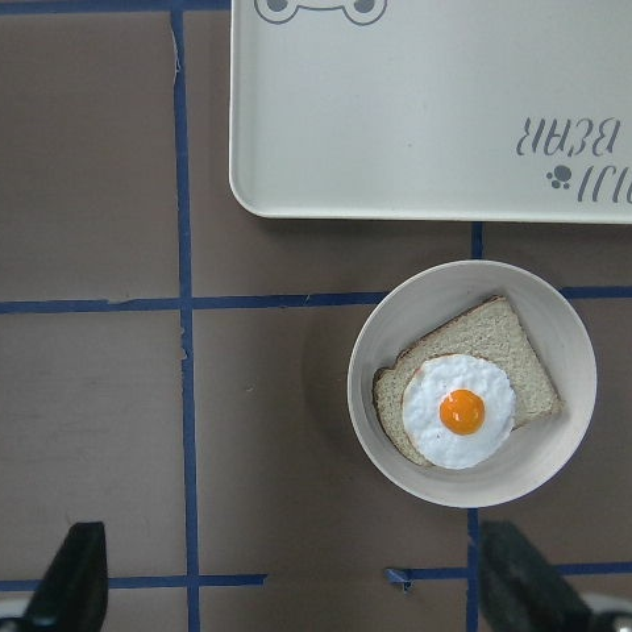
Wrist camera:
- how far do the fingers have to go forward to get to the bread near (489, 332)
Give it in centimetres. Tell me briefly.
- Close to 33.0 cm.
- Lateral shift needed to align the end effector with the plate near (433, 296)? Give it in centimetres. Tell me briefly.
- About 14.0 cm to the right.
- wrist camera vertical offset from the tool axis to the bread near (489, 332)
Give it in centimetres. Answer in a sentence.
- I'd say 0.9 cm up.
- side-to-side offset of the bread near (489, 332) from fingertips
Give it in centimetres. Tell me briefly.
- Maybe 18.4 cm to the right.
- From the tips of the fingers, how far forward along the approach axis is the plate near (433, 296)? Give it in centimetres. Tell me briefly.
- Approx. 33.5 cm.
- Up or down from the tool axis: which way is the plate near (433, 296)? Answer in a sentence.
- You'd move up.
